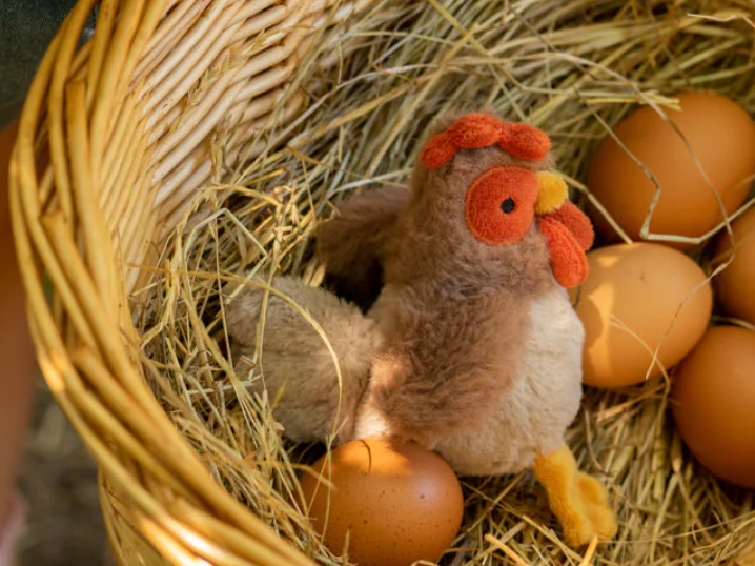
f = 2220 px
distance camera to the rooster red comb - 68.8 cm.
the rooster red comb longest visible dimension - 3.7 cm.
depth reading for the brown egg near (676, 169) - 75.7 cm.
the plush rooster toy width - 10.6 cm.
